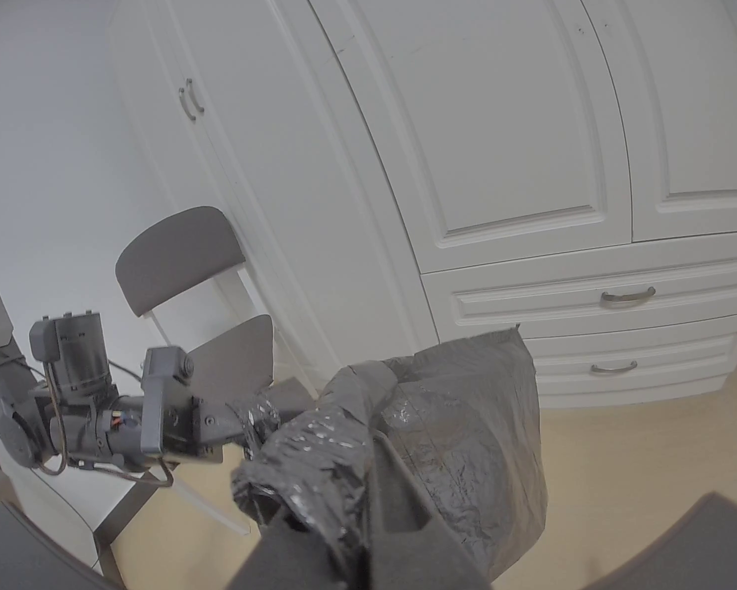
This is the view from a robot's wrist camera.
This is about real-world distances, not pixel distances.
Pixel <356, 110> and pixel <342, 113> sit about 1.1 inches from each other.
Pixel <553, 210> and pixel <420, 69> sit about 12.0 inches from each other.
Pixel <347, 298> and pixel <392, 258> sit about 6.8 inches from each other.
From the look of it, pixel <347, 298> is 25.2 inches from the camera.
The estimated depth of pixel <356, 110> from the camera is 15.4 inches.
